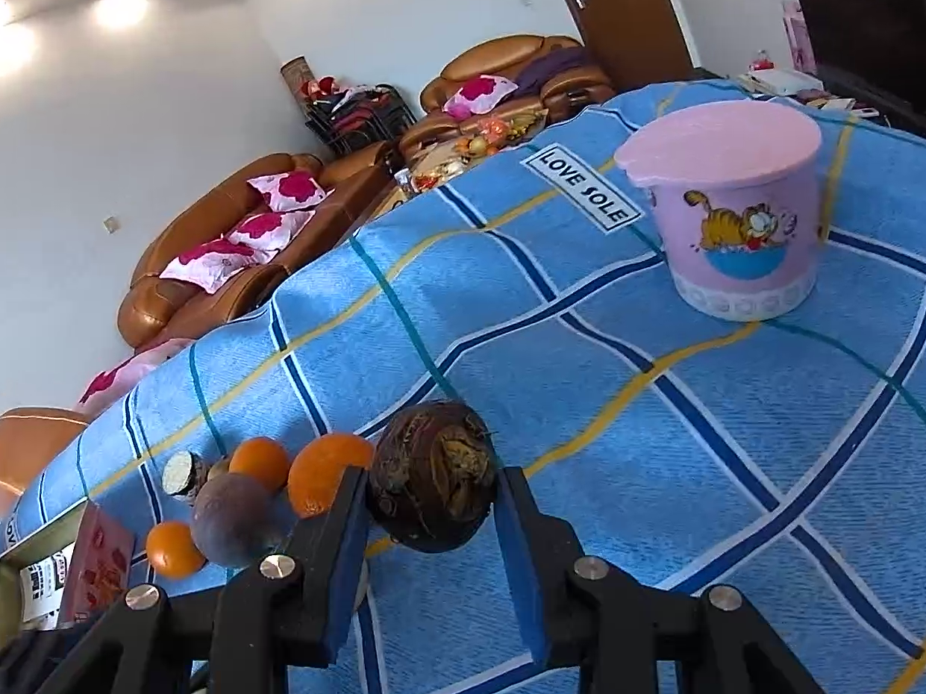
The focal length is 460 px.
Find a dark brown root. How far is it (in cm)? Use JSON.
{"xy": [433, 478], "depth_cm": 10.5}
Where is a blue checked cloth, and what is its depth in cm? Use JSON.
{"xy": [759, 482], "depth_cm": 12.9}
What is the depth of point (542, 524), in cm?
9.1
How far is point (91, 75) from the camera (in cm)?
194.3
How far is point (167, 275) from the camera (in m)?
2.102
